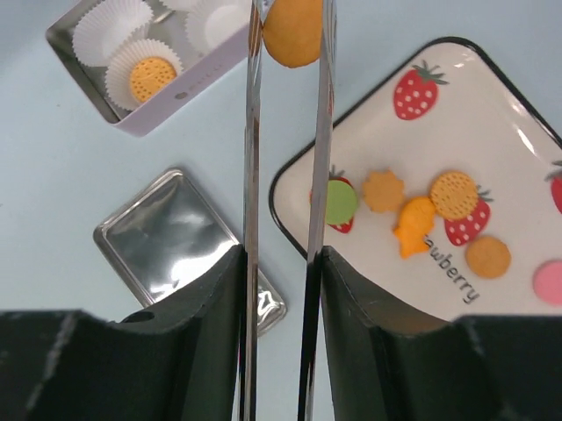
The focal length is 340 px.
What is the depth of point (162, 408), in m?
0.057
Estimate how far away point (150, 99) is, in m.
0.313
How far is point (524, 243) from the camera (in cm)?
34.5
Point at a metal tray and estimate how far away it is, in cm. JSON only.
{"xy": [171, 235], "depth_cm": 35.9}
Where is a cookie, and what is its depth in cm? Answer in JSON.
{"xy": [292, 32], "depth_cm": 18.3}
